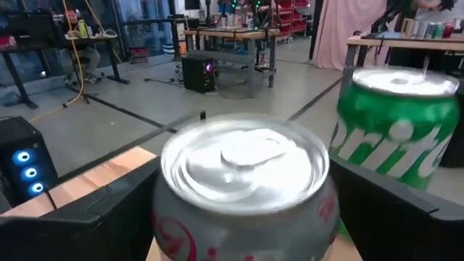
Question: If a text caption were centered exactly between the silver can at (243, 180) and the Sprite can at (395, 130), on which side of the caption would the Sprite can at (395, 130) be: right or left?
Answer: Right

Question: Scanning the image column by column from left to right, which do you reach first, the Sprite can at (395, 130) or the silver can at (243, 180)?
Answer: The silver can

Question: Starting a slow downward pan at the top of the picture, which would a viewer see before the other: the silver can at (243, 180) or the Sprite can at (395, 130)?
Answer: The Sprite can

